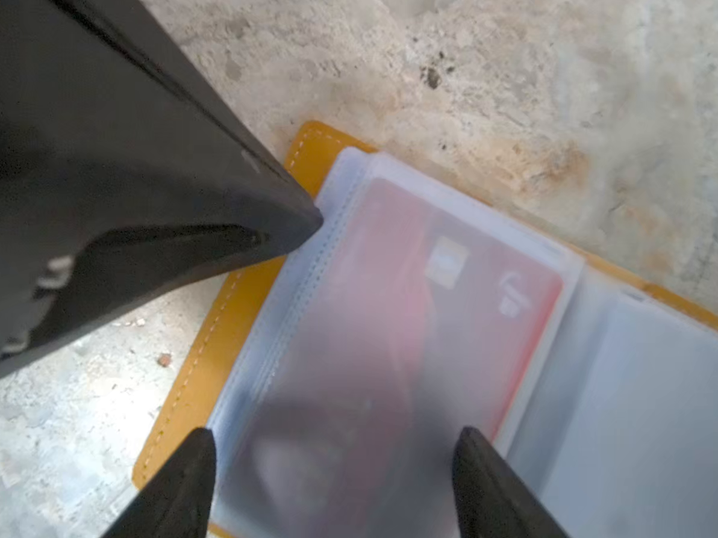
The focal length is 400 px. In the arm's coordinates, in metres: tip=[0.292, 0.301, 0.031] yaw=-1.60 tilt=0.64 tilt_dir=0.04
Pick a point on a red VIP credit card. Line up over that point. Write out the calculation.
Red VIP credit card: pixel (421, 326)
Where the gripper would land: (323, 444)
Error right in the image ≈ 0.025 m
Error up in the image ≈ 0.027 m
Image right, in the arm's axes = (cos(yaw), sin(yaw)) = (cos(-1.60), sin(-1.60)) = (-0.029, -1.000)
Image up, in the arm's axes = (-sin(yaw), cos(yaw)) = (1.000, -0.029)
Move = error right * image right + error up * image up = 0.025 * (-0.029, -1.000) + 0.027 * (1.000, -0.029) = (0.026, -0.026) m
Goal = tip + move = (0.292, 0.301) + (0.026, -0.026) = (0.318, 0.275) m
Distance to move = sqrt(0.026^2 + (-0.026)^2) = 0.037 m
Lined up to begin with (within 0.02 m)? 0.037 >= 0.02, so no
